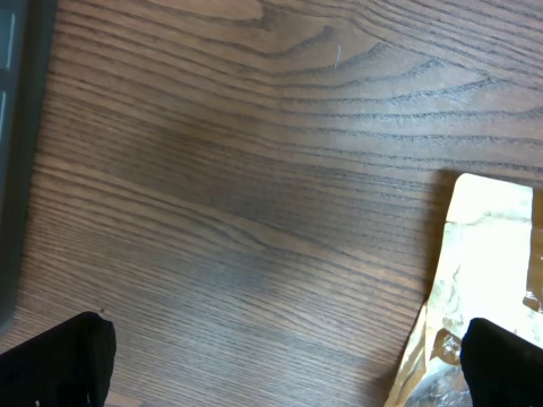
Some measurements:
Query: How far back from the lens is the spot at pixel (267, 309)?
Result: Approx. 9.8 inches.
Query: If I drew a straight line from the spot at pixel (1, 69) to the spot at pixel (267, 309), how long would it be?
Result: Approx. 7.8 inches.
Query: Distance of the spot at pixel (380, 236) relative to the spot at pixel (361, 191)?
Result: Approx. 1.3 inches.
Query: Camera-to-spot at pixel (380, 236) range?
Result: Approx. 9.1 inches.
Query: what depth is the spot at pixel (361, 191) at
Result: Approx. 8.9 inches.
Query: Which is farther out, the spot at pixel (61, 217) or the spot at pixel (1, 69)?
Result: The spot at pixel (61, 217).
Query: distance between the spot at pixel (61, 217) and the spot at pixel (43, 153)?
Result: Approx. 1.7 inches.
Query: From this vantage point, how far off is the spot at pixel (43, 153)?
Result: Approx. 9.4 inches.
